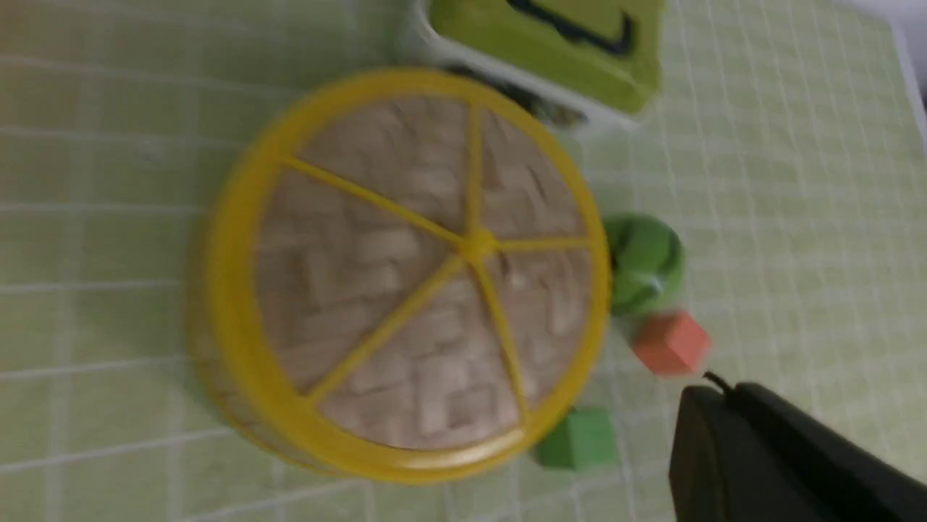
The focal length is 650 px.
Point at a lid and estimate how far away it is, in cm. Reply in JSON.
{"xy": [347, 261], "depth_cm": 29.2}
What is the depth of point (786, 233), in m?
0.627
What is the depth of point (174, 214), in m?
0.359
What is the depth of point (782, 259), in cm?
61.2
